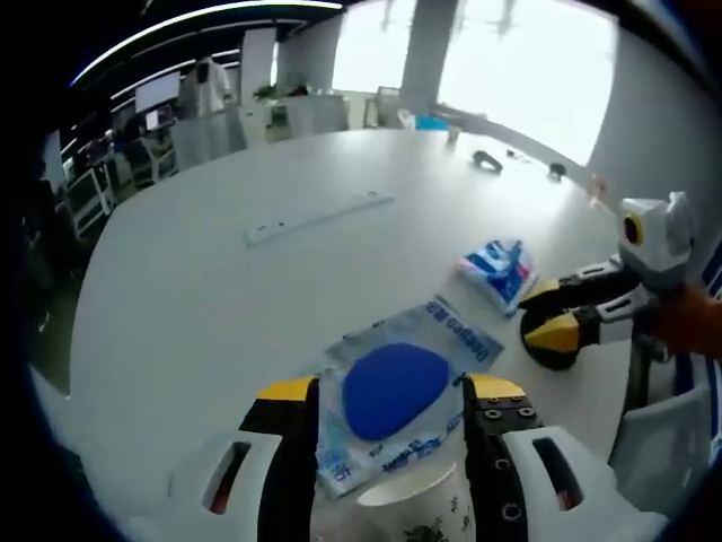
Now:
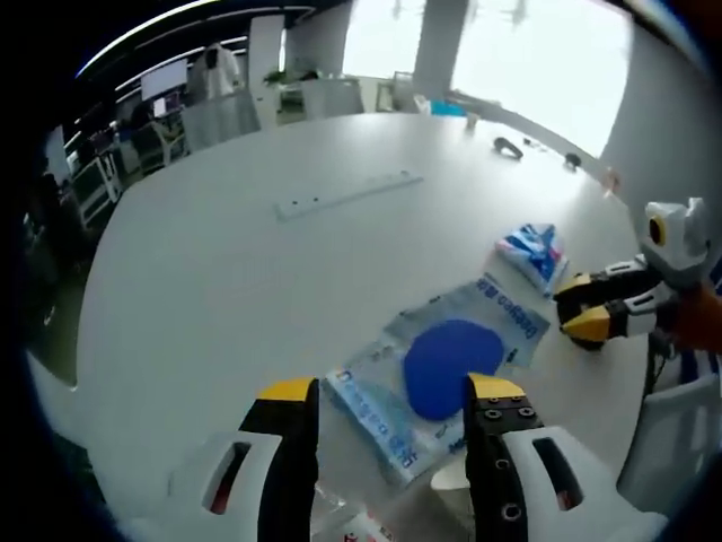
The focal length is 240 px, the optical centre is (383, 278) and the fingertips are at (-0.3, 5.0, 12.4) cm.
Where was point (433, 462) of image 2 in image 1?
[367, 478]
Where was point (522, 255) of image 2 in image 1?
[482, 275]
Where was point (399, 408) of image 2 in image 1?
[338, 426]
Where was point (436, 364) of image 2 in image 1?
[377, 386]
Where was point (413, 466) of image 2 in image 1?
[346, 481]
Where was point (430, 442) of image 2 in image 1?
[364, 460]
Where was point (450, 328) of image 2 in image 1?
[393, 351]
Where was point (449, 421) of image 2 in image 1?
[385, 442]
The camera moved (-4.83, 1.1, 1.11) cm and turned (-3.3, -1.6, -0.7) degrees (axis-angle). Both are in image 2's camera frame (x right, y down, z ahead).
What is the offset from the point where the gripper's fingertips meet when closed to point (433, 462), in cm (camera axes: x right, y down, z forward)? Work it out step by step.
In image 1: (367, 478)
Lens distortion: too large to triangulate
Estimated depth ≈ 14.2 cm
Right of the camera ≈ 3.9 cm
Down from the camera ≈ 14.2 cm
From the fingertips = (right, down, depth) − fingertips = (3.9, 14.2, 14.2) − (-0.3, 5.0, 12.4) = (4.2, 9.2, 1.8) cm
Between the fingers? no
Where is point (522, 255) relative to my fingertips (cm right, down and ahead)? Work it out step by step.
In image 1: (482, 275)
Lens distortion: too large to triangulate
Estimated depth ≈ 28.0 cm
Right of the camera ≈ 18.6 cm
Down from the camera ≈ -3.0 cm
From the fingertips = (right, down, depth) − fingertips = (18.6, -3.0, 28.0) − (-0.3, 5.0, 12.4) = (18.9, -8.0, 15.6) cm
Between the fingers? no
